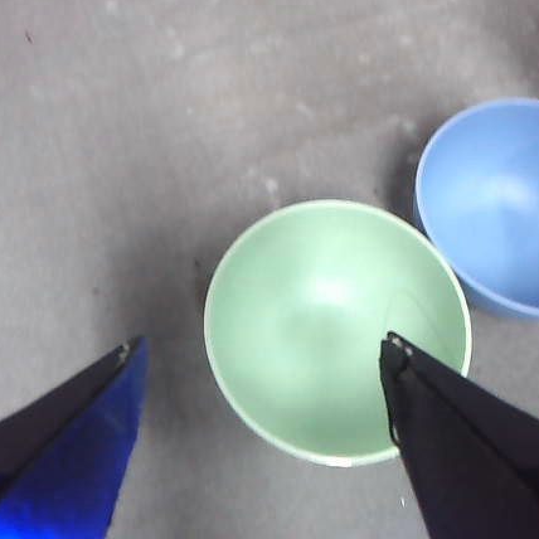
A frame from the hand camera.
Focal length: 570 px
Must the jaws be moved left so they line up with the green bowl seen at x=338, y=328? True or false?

false

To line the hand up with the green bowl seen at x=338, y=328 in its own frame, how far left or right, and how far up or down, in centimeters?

You'd move 5.0 centimeters to the right and 12.4 centimeters down.

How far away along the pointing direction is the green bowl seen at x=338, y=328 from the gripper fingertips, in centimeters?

Something like 23.1 centimeters.

